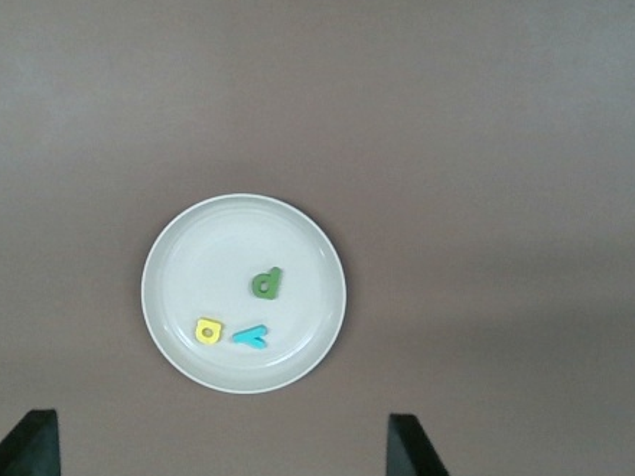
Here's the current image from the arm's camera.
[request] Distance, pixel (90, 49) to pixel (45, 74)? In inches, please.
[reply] 2.0 inches
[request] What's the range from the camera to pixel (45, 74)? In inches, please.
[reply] 20.6 inches
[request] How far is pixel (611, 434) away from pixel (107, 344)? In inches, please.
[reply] 20.5 inches
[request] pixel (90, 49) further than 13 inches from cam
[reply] yes
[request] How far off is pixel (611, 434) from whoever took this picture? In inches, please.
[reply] 23.3 inches
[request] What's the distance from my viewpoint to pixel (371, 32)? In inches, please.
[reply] 20.7 inches
